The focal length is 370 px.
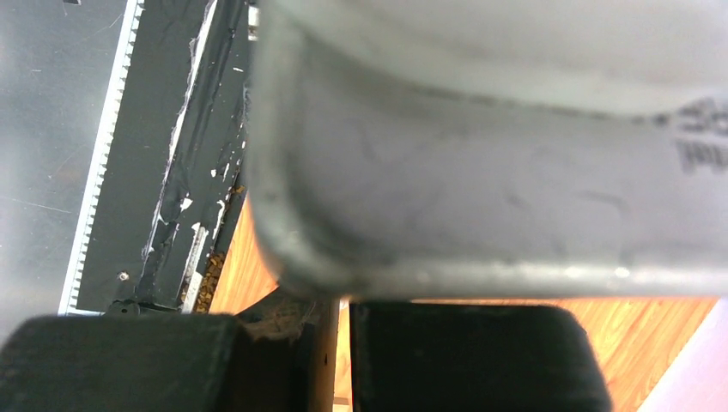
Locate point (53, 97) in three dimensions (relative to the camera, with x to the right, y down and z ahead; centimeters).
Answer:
(-27.5, -9.5, 32.7)

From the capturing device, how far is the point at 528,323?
34 mm

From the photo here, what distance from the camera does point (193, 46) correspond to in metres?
0.33

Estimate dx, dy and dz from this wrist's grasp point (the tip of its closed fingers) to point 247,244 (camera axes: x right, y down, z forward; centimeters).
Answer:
(-11.7, 2.6, 25.4)

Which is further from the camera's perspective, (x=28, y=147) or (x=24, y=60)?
(x=28, y=147)

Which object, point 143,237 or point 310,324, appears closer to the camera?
point 310,324

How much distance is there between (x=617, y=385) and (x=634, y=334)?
0.10 m

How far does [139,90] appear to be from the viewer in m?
0.34

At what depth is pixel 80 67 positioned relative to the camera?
0.32m

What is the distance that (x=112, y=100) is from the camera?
0.34 m

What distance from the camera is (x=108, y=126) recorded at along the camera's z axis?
0.34 metres

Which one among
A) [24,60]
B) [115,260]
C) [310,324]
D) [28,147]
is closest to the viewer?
[310,324]

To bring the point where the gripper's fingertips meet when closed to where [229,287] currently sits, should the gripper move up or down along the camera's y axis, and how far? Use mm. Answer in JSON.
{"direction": "down", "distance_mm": 77}

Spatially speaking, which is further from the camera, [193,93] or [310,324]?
[193,93]

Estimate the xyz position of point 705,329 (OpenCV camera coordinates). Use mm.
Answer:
(535, 194, 567)

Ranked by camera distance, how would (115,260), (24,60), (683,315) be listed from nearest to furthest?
1. (24,60)
2. (115,260)
3. (683,315)

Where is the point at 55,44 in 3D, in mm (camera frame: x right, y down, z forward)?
(-263, -138, 314)

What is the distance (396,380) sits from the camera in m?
0.03

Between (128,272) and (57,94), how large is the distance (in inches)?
7.18

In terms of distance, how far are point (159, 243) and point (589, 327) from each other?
0.58m

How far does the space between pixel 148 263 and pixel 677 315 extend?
732 mm

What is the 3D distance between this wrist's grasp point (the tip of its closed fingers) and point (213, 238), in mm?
291

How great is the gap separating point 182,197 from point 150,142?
2.42 inches

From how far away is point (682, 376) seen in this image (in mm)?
576

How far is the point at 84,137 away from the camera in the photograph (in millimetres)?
341

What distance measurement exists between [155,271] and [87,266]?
2.54 inches

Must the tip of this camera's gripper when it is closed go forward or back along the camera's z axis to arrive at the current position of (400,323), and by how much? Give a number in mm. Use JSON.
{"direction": "back", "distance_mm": 115}
